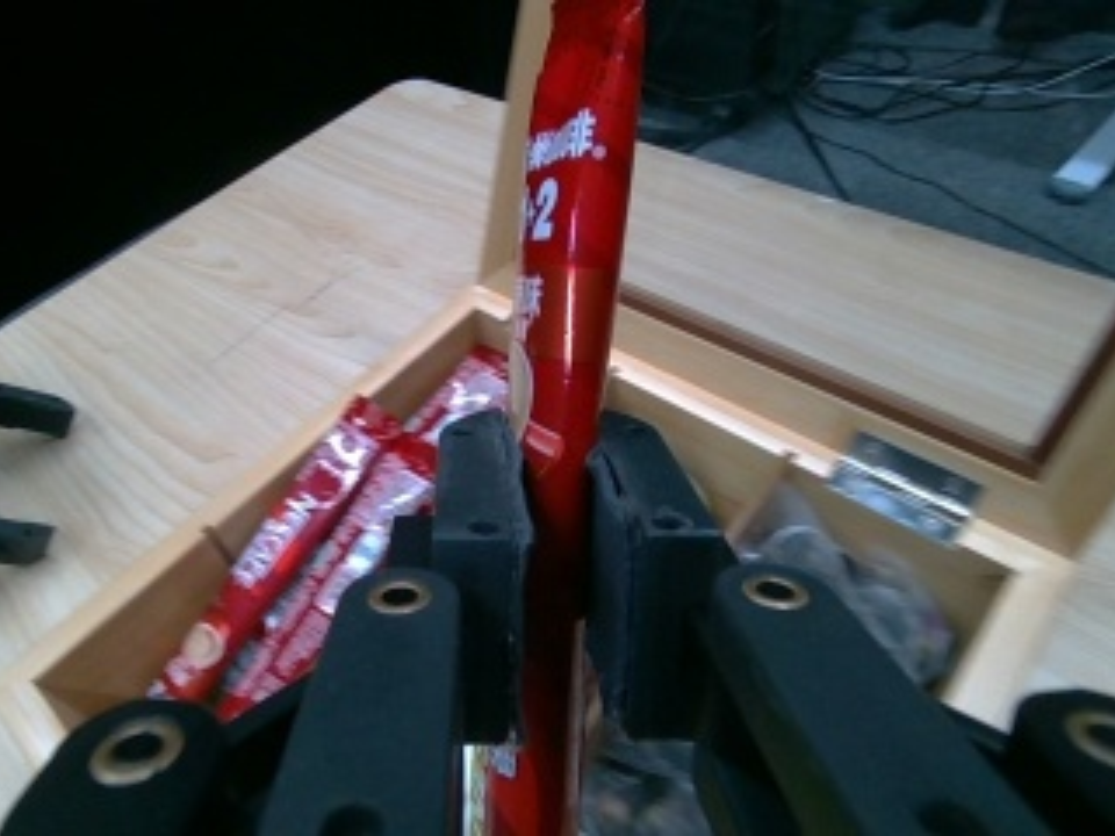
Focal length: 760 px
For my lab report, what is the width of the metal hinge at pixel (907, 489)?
About 2.0 cm.

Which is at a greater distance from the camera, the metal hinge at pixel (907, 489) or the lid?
The lid.

